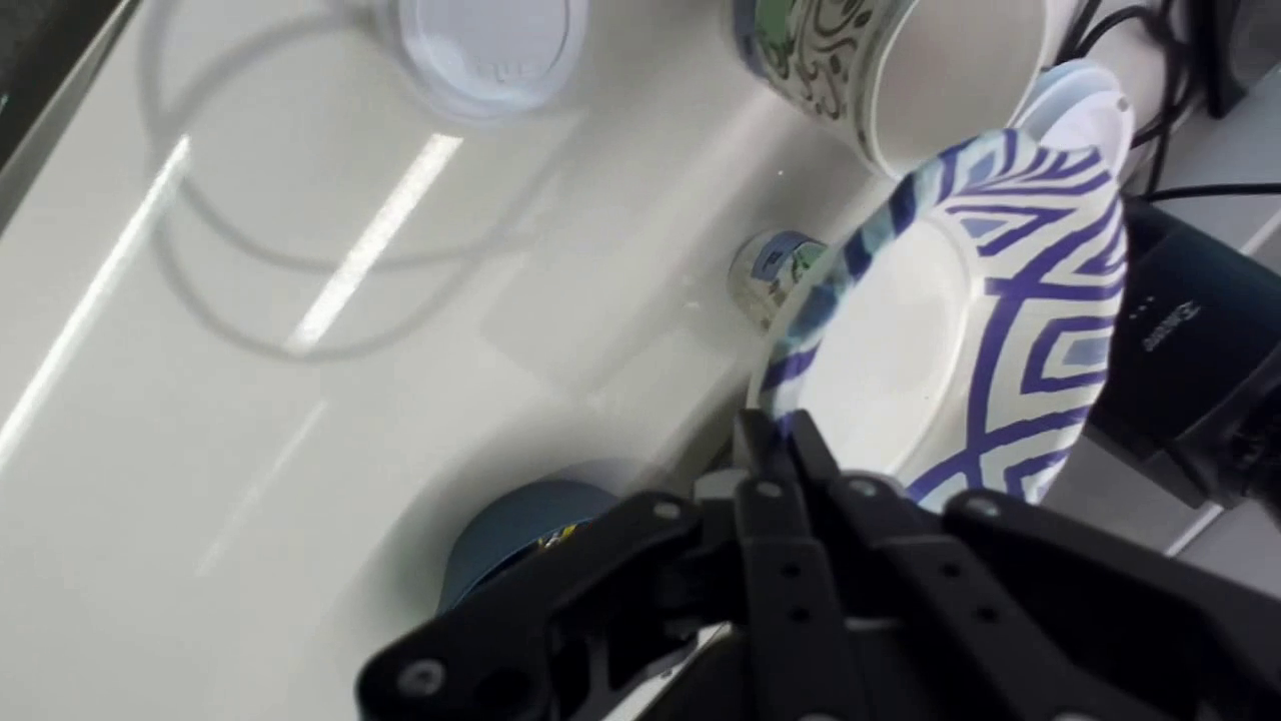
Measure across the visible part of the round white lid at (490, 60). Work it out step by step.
Actual size: about 7.1 cm
Endpoints: (409, 60), (577, 60)
Apparent size = 577 - 409 = 168 px
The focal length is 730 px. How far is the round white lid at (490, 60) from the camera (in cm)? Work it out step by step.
Depth = focal length * actual size / apparent size = 730 * 7.1 / 168 = 30.9 cm
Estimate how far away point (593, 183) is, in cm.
37.8
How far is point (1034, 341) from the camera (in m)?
0.205
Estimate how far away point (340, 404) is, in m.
0.380
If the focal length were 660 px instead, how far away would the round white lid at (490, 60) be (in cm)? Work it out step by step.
Depth = focal length * actual size / apparent size = 660 * 7.1 / 168 = 27.9 cm
